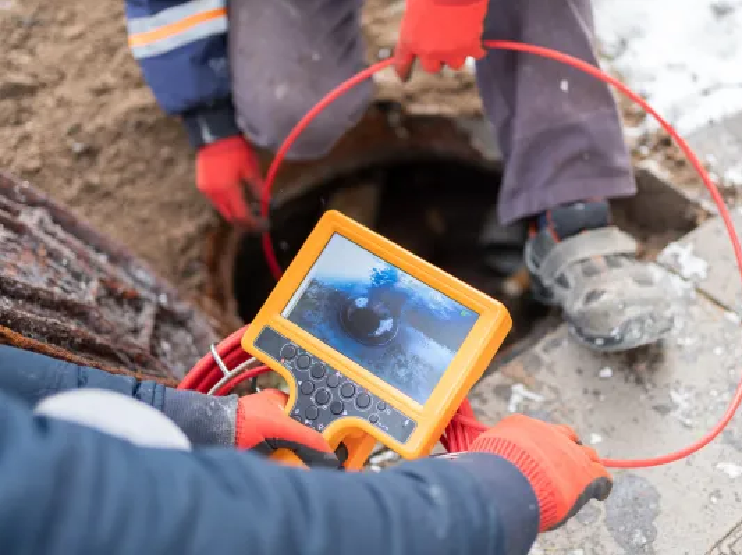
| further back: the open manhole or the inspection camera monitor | The open manhole. |
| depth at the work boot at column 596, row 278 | 126 cm. |
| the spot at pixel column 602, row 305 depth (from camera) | 123 cm. |
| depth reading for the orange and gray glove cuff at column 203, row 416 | 99 cm. |
